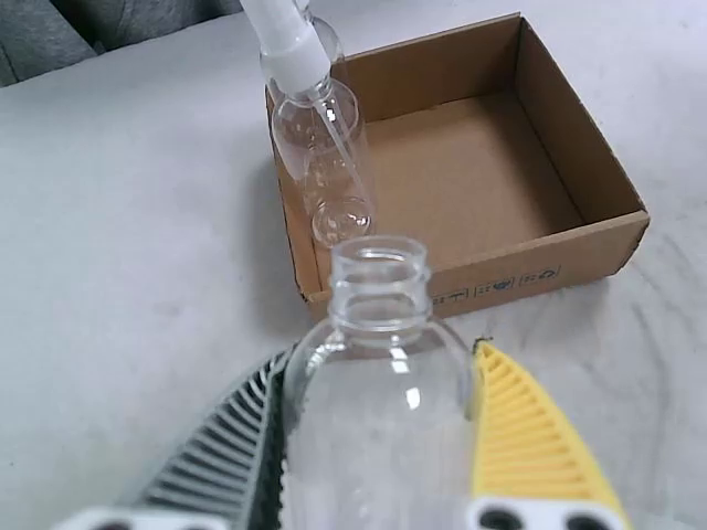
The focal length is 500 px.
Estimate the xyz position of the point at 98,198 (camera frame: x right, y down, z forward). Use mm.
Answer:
(-167, -44, 327)

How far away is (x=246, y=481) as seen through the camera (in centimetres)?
8.3

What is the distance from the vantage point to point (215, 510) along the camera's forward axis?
7.7 centimetres

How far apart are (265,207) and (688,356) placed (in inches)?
9.29

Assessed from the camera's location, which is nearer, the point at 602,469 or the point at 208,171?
the point at 602,469

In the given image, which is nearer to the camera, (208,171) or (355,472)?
(355,472)

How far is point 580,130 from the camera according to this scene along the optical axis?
257 millimetres

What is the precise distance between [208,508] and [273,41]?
0.529ft

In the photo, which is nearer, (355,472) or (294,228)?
(355,472)

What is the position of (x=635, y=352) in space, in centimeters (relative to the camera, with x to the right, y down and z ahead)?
(13.1, 4.1, 23.4)

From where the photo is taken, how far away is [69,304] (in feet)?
0.95

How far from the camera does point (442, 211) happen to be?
11.31 inches

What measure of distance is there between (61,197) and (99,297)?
0.09 meters

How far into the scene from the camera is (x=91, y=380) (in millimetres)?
263

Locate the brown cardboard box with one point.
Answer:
[574, 236]

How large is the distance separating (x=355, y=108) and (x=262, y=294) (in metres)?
0.11

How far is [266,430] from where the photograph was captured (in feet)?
0.31

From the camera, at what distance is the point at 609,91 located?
318 mm
